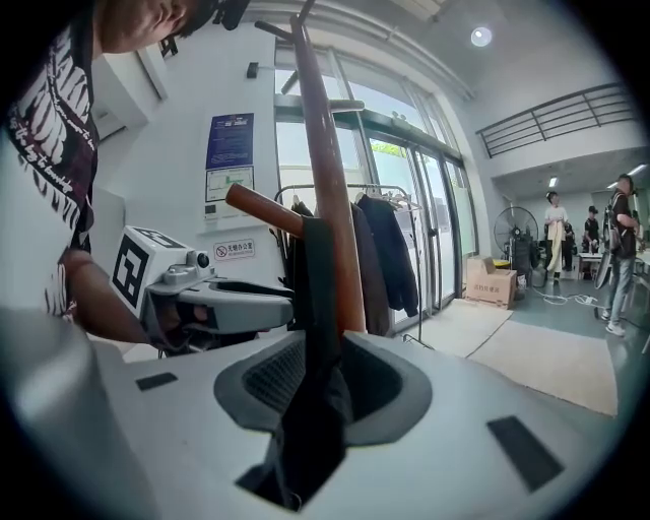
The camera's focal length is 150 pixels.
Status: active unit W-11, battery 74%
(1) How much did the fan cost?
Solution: The photo can't show what the fan cost.
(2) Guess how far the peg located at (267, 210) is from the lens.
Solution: About 10.6 centimetres.
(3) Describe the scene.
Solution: A wide fisheye view shows a bright indoor space with a wooden stand with pegs close to the camera and a dark strap-like item hanging from it. A person in a black and white patterned top is at the left beside a device with a black and white marker cube. Behind are glass doors, a rail of dark clothes, cardboard boxes, a large fan and several people.
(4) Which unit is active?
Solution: Unit W-11.
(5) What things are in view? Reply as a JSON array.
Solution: ["wooden stand with pegs", "dark hanging strap", "clothes rail", "dark clothes", "glass doors", "cardboard boxes", "fan", "blue poster", "no smoking sign", "marker cube", "people", "railing"]
